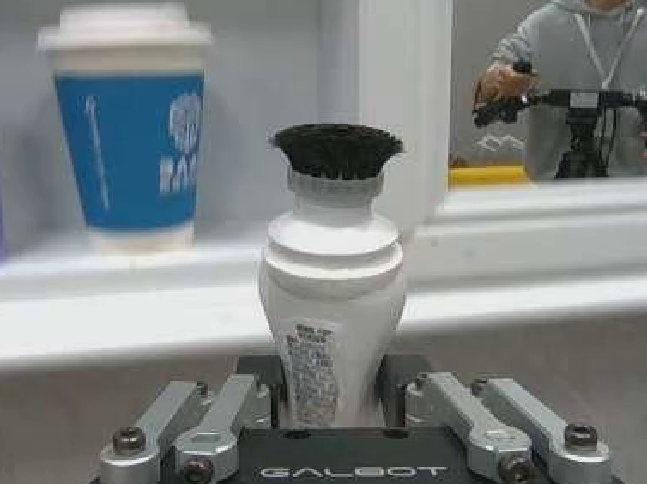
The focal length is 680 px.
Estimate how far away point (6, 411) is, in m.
0.452
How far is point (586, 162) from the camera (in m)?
1.758
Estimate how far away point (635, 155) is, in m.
1.714
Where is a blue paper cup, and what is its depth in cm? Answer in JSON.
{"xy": [127, 60], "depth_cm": 32.2}
